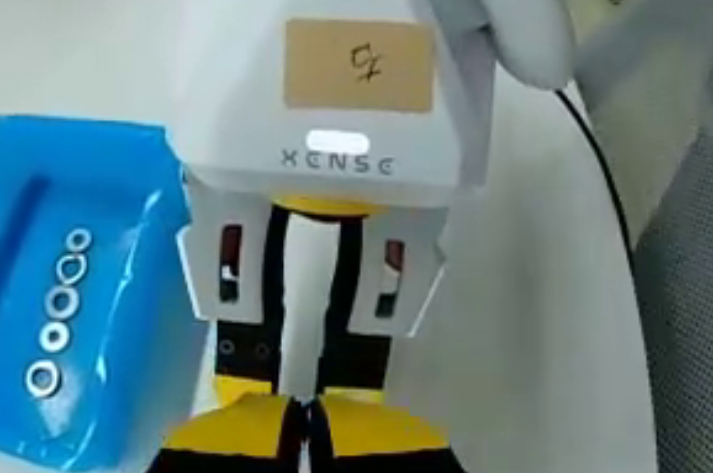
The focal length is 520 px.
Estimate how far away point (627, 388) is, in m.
0.215
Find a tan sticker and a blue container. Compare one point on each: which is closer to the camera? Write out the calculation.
Tan sticker: pixel (344, 62), depth ≈ 8.7 cm
Blue container: pixel (35, 183), depth ≈ 28.6 cm
Compare the depths: 8.7 < 28.6
Closer to the camera: tan sticker
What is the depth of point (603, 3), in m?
1.691
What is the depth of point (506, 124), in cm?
32.9
